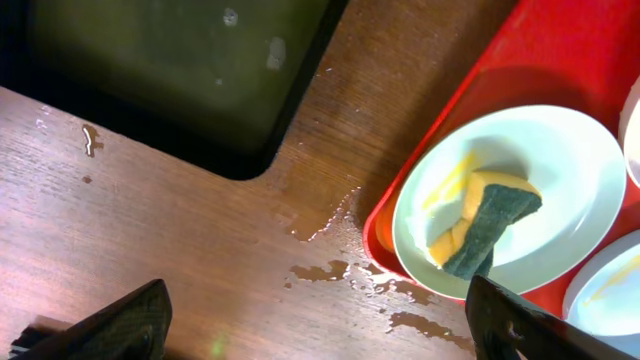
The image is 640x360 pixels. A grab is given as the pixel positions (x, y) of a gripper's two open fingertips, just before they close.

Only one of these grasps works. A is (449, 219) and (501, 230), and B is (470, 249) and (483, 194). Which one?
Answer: A

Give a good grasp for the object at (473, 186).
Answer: [[436, 226], [511, 235]]

